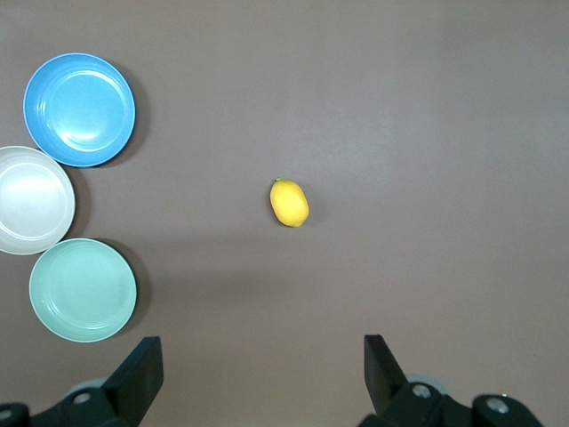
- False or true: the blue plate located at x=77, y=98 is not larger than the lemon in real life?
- false
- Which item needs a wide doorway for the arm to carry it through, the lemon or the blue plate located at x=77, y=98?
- the blue plate
